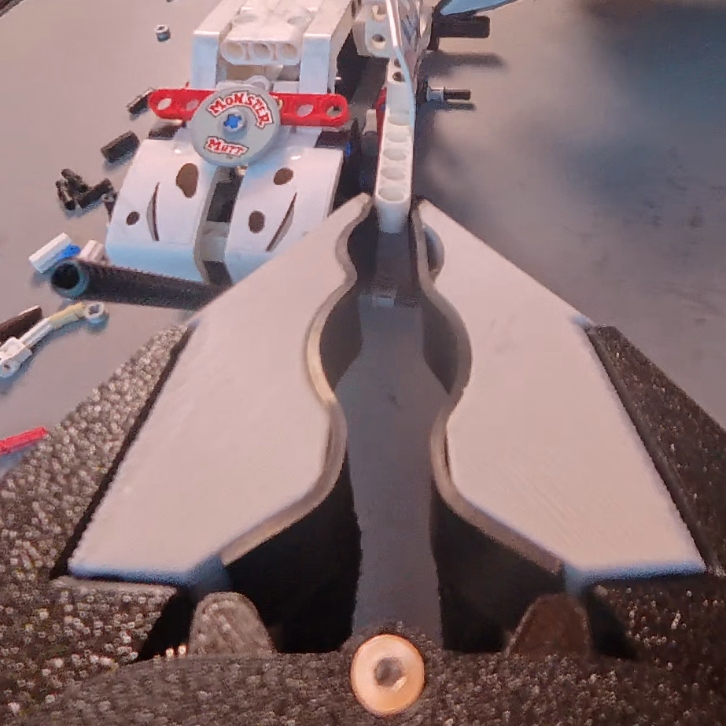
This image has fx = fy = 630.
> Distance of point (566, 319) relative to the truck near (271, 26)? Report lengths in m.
0.119 m
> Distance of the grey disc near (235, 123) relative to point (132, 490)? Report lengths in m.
0.107 m
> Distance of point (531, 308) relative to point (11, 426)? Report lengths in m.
0.187 m
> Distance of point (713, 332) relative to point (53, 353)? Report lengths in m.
0.224 m
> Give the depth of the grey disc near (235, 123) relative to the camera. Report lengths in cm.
15.3 cm
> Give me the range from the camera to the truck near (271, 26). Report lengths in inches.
6.3 in
